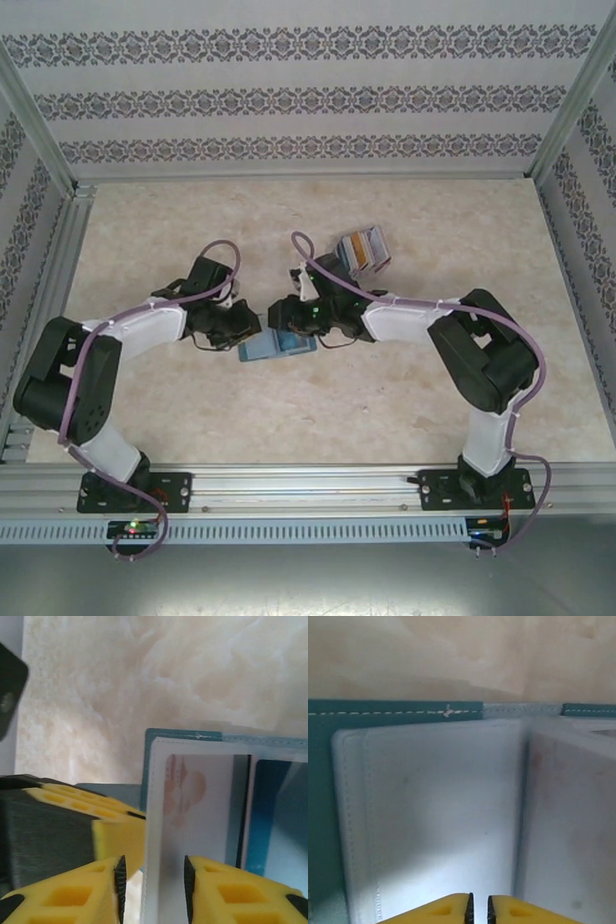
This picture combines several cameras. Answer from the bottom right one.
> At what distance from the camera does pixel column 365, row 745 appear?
about 0.092 metres
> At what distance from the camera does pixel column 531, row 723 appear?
about 0.123 metres
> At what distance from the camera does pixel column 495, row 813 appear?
about 0.123 metres
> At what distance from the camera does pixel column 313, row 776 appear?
about 0.089 metres
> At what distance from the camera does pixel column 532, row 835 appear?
about 0.127 metres
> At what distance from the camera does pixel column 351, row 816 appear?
about 0.095 metres
